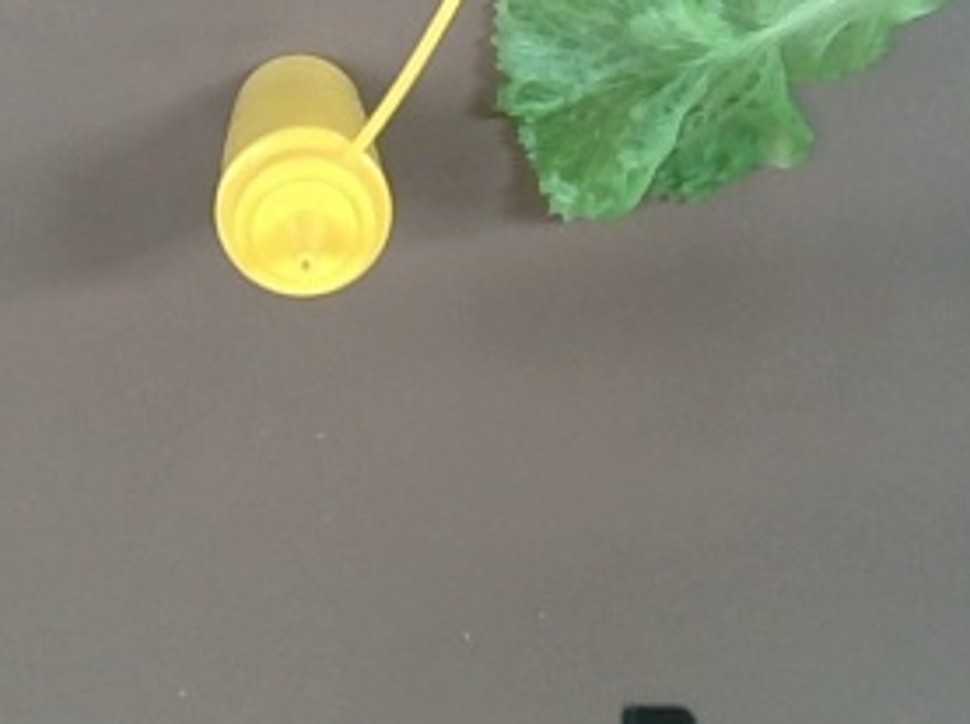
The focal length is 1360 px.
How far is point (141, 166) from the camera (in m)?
0.503
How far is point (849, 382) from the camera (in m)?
0.540
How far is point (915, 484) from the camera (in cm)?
55.4
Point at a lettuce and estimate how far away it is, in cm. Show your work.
Position in the image: (719, 47)
Endpoints: (496, 64), (884, 50)
Apparent size = sqrt((884 - 496)^2 + (64 - 50)^2) = 388 px
Actual size: about 13.9 cm
Depth = focal length * actual size / apparent size = 1360 * 13.9 / 388 = 48.7 cm
